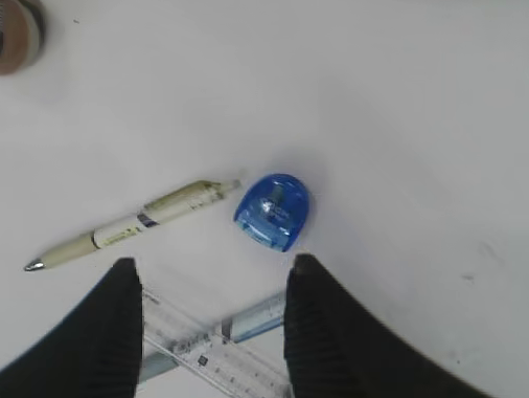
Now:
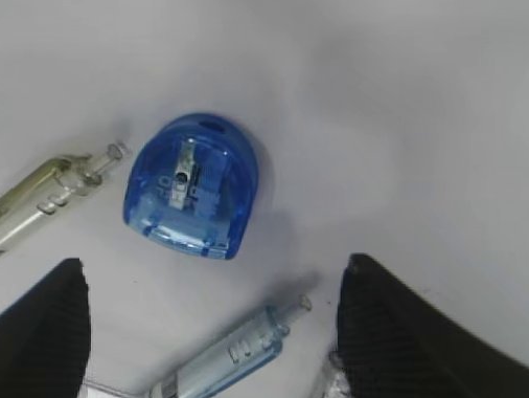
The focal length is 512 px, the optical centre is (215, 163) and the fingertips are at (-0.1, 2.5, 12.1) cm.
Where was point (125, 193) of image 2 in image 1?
[238, 205]
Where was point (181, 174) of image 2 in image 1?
[270, 200]
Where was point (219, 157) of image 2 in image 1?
[293, 195]
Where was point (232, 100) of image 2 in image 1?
[303, 170]
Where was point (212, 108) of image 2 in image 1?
[292, 174]
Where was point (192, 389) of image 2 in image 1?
[240, 330]
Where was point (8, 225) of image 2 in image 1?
[167, 210]
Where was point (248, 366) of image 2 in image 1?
[276, 320]
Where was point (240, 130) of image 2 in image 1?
[304, 186]
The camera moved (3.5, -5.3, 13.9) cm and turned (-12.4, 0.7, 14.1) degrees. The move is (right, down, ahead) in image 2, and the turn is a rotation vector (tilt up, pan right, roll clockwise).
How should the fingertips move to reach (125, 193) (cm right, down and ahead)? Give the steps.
Same point in image 1: (238, 205)
Lens distortion: small
Without the rotation = (238, 205) rotated by (12.4, -0.7, -14.1) degrees = (228, 89)
Parallax in y = 89 - 193 = -104 px
Pixels from centre = 89 - 163 = -74 px
Depth = (focal length * move down - pixels from centre * move ahead) / parallax = (512 * (-5.3) - (-74) * 13.9) / (-104) = (-2713.6 - (-1028.6)) / (-104) = -1685 / (-104) = 16.2 cm
Right of the camera = (x - centre x) * depth / focal length = (125 - 215) * 16.2 / 512 = -2.8 cm
Down from the camera = (y - centre y) * depth / focal length = (193 - 163) * 16.2 / 512 = 0.9 cm
Offset = (right, down, depth) - fingertips = (-2.8, 0.9, 16.2) - (-0.1, 2.5, 12.1) = (-2.7, -1.6, 4.1) cm
Between the fingers? no
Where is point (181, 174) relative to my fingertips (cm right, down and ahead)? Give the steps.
Same point in image 1: (270, 200)
Lens distortion: small
Without the rotation = (270, 200) rotated by (12.4, -0.7, -14.1) degrees = (258, 76)
Parallax in y = 76 - 174 = -98 px
Pixels from centre = 76 - 163 = -87 px
Depth = (focal length * move down - pixels from centre * move ahead) / parallax = (512 * (-5.3) - (-87) * 13.9) / (-98) = (-2713.6 - (-1209.3)) / (-98) = -1504.3 / (-98) = 15.3 cm
Right of the camera = (x - centre x) * depth / focal length = (181 - 215) * 15.3 / 512 = -1.0 cm
Down from the camera = (y - centre y) * depth / focal length = (174 - 163) * 15.3 / 512 = 0.3 cm
Offset = (right, down, depth) - fingertips = (-1.0, 0.3, 15.3) - (-0.1, 2.5, 12.1) = (-0.9, -2.2, 3.2) cm
Between the fingers? no
